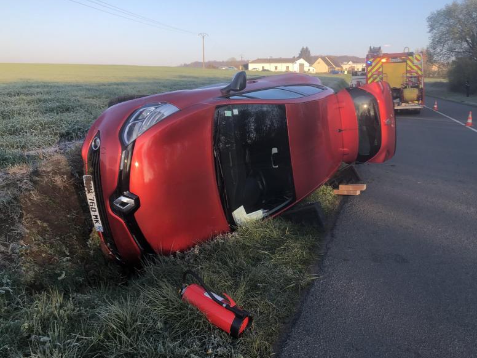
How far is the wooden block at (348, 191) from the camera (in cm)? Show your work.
Opposite edges: (333, 190), (361, 192)
Physical size ≈ 40.9 cm
Size in the image = √((361 − 333)² + (192 − 190)²) = 28 px
Focal length ≈ 410 px
Distance = focal length × physical size ÷ size in the image = 410 × 40.9 ÷ 28 = 598.9 cm
